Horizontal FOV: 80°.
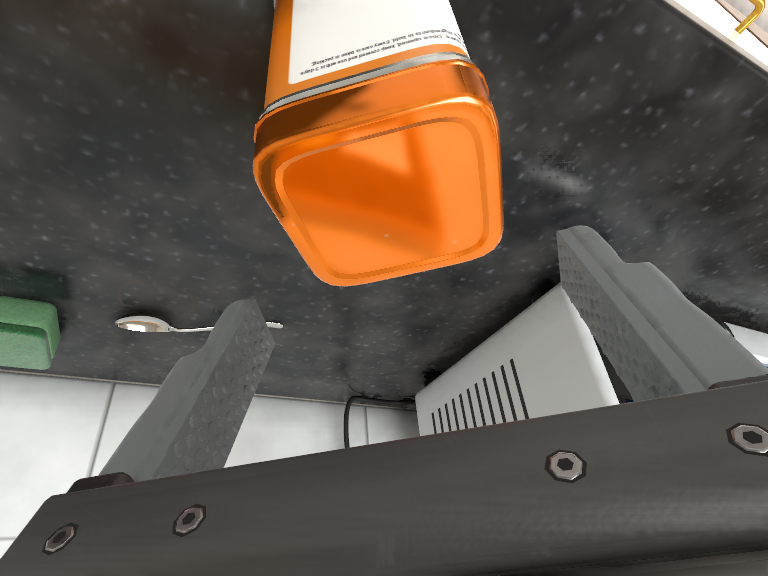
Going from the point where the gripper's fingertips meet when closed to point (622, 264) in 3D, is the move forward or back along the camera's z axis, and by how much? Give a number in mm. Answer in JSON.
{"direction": "back", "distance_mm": 40}

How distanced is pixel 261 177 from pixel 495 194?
0.077m

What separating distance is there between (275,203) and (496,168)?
0.072 metres

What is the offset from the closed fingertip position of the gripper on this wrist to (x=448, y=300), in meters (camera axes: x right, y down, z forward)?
(0.053, 0.010, 0.270)

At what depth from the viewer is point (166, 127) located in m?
0.252

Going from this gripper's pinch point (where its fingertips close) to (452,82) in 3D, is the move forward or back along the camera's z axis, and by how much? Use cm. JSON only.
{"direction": "back", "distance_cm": 2.5}

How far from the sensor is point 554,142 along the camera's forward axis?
0.932ft

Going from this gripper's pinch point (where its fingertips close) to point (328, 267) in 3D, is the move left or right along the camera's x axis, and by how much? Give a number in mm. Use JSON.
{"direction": "left", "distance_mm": 29}

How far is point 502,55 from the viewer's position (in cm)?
23.5

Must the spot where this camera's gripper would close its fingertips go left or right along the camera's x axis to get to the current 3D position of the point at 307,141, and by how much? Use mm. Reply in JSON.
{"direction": "left", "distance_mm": 29}

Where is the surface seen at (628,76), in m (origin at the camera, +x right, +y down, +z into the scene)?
(0.134, -0.116, 0.251)

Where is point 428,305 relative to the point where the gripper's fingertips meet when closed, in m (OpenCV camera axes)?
(0.035, 0.015, 0.274)

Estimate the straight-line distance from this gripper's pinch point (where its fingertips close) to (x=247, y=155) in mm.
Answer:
169

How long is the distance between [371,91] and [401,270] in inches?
2.87

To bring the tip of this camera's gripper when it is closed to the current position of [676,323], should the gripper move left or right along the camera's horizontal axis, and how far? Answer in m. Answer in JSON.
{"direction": "right", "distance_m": 0.050}

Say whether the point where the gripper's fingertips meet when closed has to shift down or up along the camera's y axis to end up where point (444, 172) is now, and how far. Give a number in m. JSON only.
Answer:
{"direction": "up", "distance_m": 0.038}

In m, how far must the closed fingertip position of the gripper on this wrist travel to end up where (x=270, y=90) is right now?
0.081

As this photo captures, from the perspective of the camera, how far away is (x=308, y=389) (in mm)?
560

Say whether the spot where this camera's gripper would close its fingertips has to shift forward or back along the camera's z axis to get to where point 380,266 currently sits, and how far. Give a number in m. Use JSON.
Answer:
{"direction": "forward", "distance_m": 0.030}

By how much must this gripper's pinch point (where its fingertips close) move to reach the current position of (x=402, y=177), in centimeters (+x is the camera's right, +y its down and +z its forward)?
(-0.1, -3.6, -0.7)
